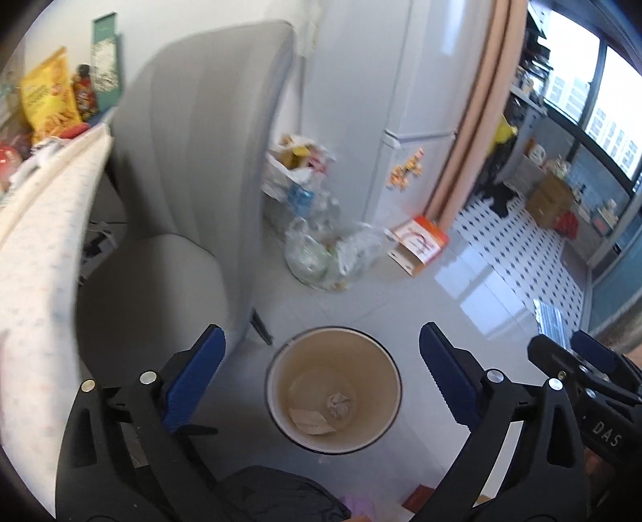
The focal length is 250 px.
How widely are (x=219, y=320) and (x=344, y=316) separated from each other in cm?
59.3

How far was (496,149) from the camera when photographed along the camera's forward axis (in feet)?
3.52

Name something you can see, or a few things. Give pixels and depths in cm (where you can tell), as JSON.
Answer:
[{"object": "flat paper scrap", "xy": [311, 419], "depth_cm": 52.8}, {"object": "cluttered table", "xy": [44, 188]}, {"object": "round waste bin", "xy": [277, 385]}, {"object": "crumpled paper ball", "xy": [339, 403], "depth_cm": 54.9}, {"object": "grey chair", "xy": [192, 168], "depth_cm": 40.4}]

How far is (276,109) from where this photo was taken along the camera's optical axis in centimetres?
24.3

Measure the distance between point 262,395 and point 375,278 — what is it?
0.67 m

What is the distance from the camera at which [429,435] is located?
25.42 inches

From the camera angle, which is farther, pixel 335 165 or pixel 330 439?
pixel 335 165

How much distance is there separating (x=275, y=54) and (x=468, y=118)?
0.94m

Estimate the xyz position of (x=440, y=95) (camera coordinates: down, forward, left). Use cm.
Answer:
(-55.0, 63.4, -40.8)

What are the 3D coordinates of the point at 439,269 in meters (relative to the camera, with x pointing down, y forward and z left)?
(0.060, 1.137, -0.595)

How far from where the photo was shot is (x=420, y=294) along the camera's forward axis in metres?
1.03

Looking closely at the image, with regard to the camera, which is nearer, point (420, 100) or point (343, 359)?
point (343, 359)

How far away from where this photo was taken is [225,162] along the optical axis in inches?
10.34

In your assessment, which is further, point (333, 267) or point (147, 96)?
point (333, 267)

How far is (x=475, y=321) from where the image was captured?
96.2 centimetres

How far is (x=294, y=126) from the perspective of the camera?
3.403ft

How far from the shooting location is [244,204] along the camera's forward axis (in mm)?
276

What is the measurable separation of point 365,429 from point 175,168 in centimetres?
67.2
